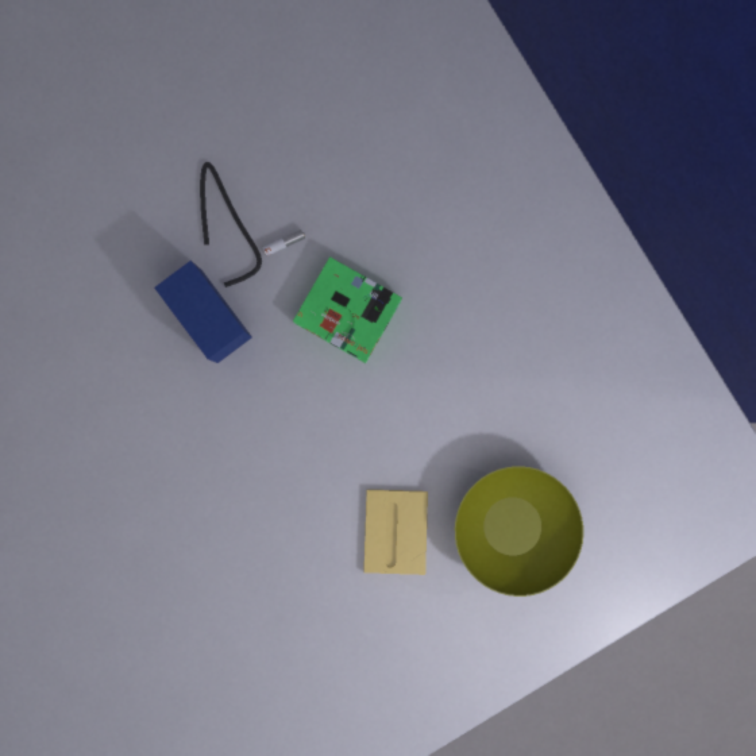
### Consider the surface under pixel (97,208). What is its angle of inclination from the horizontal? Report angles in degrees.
0°

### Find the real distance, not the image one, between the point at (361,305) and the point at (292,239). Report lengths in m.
0.100 meters

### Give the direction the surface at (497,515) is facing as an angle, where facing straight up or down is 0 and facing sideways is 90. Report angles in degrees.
0°

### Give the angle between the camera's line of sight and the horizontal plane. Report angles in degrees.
87°

